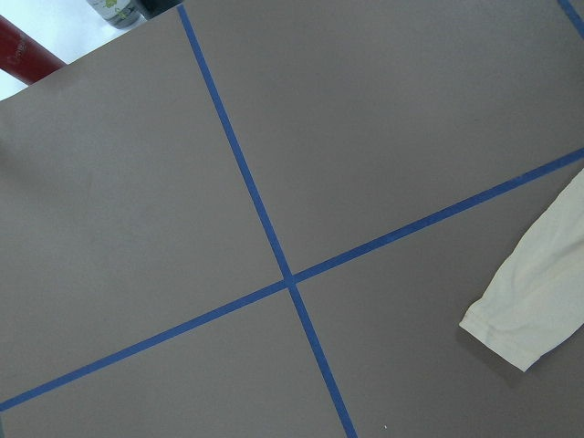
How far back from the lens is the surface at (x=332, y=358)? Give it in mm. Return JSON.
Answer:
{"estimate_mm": 449}
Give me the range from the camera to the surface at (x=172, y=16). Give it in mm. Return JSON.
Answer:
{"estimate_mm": 566}
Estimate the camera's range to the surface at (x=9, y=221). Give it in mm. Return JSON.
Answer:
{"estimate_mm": 562}
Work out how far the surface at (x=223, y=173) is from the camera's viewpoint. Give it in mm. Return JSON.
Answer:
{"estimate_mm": 511}
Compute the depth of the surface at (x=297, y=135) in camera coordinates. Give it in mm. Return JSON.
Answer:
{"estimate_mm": 500}
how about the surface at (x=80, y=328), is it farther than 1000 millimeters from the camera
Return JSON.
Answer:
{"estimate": false}
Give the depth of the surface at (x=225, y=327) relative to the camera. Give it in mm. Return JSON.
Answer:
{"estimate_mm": 478}
